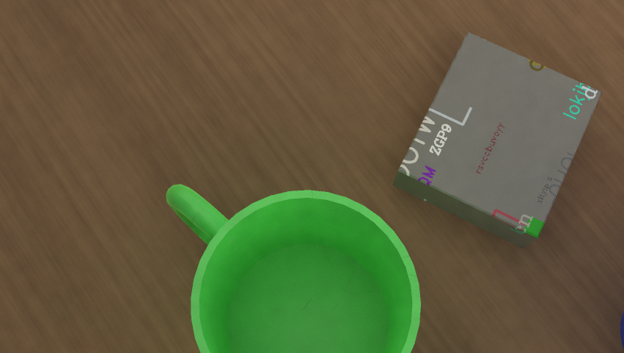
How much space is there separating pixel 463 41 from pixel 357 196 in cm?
9.2

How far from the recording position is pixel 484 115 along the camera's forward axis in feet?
1.19

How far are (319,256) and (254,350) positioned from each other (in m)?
0.05

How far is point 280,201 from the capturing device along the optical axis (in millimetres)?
282

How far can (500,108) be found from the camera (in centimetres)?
36.4

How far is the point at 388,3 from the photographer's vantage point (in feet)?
1.34

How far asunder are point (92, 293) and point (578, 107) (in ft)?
0.82

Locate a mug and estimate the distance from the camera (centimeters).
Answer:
[299,276], 36.5 centimeters

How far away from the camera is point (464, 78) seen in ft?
1.21

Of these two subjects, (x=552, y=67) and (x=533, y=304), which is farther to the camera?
(x=552, y=67)

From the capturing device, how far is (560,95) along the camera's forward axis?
36.6 cm

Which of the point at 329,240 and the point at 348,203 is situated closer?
the point at 348,203

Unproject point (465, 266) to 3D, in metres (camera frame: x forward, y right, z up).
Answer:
(0.370, 0.075, -0.044)

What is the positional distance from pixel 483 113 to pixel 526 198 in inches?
1.78

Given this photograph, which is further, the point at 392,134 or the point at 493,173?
the point at 392,134

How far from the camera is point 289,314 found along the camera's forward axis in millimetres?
360

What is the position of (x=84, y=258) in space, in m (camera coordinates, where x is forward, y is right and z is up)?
(0.372, -0.111, -0.040)

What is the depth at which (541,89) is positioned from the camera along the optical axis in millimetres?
366
